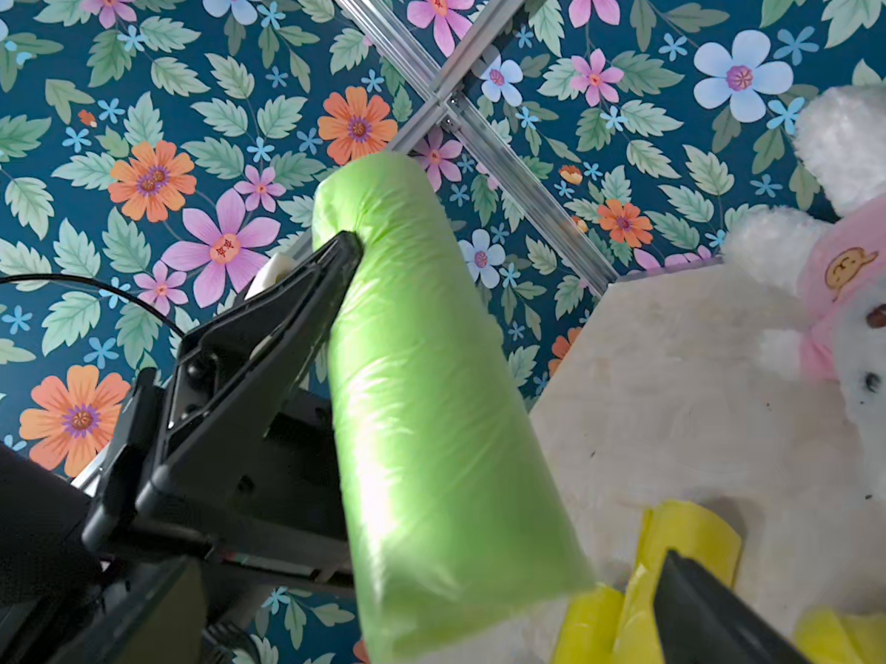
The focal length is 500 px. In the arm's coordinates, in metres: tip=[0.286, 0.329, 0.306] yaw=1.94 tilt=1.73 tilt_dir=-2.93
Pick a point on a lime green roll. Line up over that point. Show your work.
Lime green roll: at (428, 408)
Where the gripper would land: below the image
Gap right in the image: about 0.016 m
Gap up in the image: about 0.022 m
Image right, in the arm's axes = (cos(yaw), sin(yaw)) = (cos(1.94), sin(1.94)) = (-0.361, 0.933)
Image up, in the arm's axes = (-sin(yaw), cos(yaw)) = (-0.933, -0.361)
Move = gap right * image right + gap up * image up = 0.016 * (-0.361, 0.933) + 0.022 * (-0.933, -0.361) = (-0.026, 0.007) m
New position = tip + move = (0.286, 0.329) + (-0.026, 0.007) = (0.260, 0.336) m
Distance to move = sqrt((-0.026)^2 + 0.007^2) = 0.027 m
Lined up already (within 0.02 m)? 0.027 >= 0.02, so no
